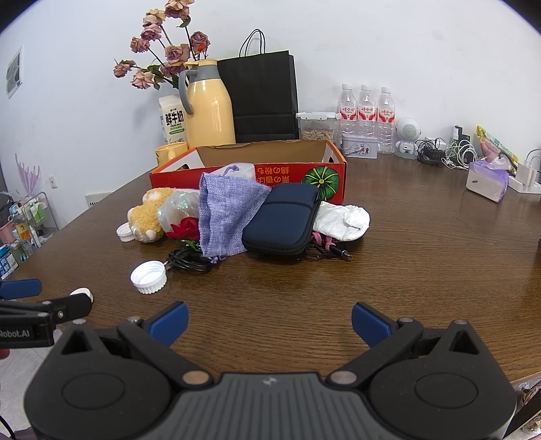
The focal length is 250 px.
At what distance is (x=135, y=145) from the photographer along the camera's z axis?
3.098 ft

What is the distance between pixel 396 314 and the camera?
0.200m

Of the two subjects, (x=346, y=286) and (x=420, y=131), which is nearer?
(x=346, y=286)

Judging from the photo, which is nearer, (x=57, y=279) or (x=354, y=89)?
(x=57, y=279)

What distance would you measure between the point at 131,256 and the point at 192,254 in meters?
0.107

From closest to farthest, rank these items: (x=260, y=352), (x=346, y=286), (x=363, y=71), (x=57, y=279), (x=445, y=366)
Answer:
(x=445, y=366)
(x=260, y=352)
(x=346, y=286)
(x=57, y=279)
(x=363, y=71)

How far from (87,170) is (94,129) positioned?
0.254 m

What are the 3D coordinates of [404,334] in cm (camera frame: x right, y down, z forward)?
(4.7, 3.2, 7.6)

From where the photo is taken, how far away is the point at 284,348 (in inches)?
7.29

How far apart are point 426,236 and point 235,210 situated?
25.9cm

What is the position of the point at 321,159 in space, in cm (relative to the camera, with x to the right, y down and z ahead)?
(12.0, -19.9, 56.5)

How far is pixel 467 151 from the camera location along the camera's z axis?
0.580 metres

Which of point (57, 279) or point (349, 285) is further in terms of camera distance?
point (57, 279)

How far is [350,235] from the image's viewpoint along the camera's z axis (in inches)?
10.12

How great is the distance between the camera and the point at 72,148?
101.1 cm

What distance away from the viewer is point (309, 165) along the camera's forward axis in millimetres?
356

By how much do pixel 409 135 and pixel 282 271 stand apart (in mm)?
682

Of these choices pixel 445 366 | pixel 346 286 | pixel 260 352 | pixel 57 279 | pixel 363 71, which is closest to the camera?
pixel 445 366

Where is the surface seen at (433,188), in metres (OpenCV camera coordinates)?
(0.359, -0.124, 0.461)

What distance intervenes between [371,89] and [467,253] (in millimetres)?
647

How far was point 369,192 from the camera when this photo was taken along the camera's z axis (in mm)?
437

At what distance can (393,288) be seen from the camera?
22.9 cm

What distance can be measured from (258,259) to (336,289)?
0.097 metres
